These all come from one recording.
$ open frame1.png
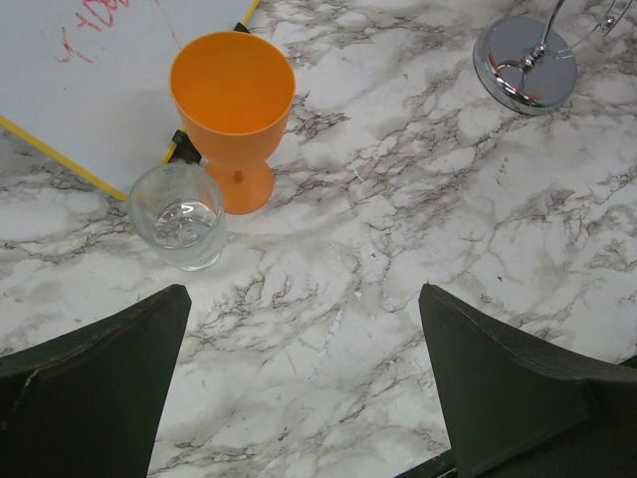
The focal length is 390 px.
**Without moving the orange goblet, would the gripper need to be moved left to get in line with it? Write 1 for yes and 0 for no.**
1

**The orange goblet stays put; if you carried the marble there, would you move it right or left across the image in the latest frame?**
Left.

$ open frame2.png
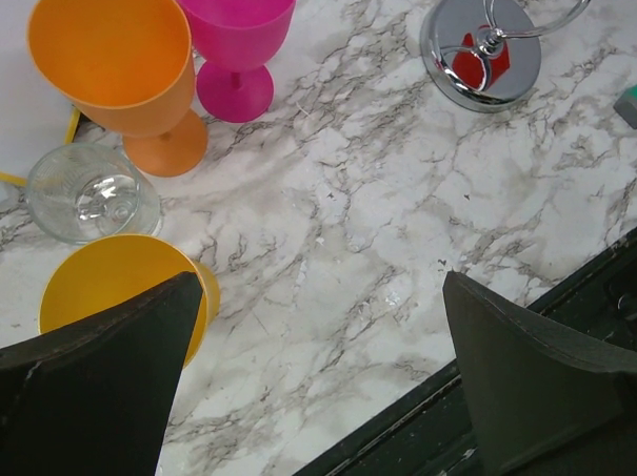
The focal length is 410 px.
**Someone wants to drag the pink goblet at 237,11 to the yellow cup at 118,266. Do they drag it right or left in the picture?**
Left.

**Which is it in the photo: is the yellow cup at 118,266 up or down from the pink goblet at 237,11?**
Down.

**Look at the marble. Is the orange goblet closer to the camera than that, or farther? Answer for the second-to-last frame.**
Closer.

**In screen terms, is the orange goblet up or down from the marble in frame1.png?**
Up.

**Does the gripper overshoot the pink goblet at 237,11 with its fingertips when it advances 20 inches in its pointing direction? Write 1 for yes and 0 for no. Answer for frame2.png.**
1

